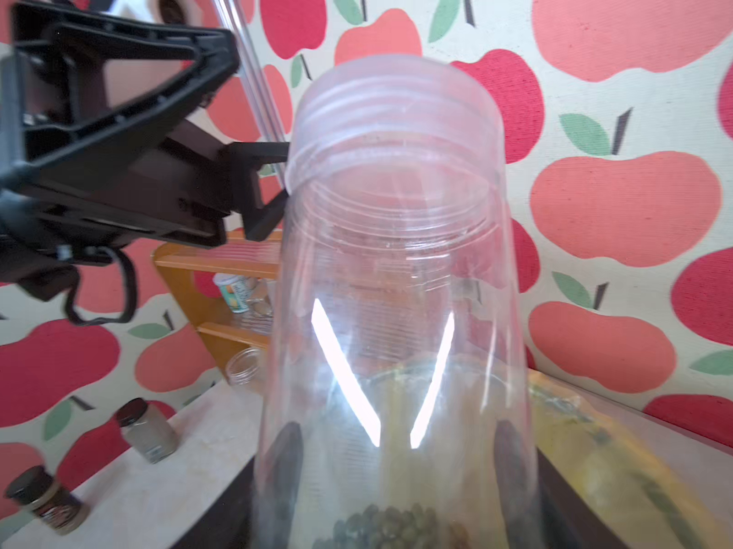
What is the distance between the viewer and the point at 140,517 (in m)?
0.510

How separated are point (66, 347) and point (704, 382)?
982 mm

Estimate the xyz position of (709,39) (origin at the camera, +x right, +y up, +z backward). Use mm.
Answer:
(312, 200, -245)

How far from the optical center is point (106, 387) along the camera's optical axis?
0.641 metres

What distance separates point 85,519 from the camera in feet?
1.760

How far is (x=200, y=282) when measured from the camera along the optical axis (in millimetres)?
599

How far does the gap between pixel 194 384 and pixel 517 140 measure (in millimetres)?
800

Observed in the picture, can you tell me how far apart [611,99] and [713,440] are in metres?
0.426

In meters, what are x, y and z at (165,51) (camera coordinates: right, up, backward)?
(-0.068, 0.071, -0.109)

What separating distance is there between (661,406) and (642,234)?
0.816 feet

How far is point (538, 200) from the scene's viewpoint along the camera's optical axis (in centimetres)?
40.4

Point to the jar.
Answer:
[394,294]

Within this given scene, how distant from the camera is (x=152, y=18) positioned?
11.1 centimetres

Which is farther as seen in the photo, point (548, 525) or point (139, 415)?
point (139, 415)

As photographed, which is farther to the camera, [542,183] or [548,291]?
[548,291]

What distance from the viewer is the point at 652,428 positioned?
390 millimetres

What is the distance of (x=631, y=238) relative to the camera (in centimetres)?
35.2
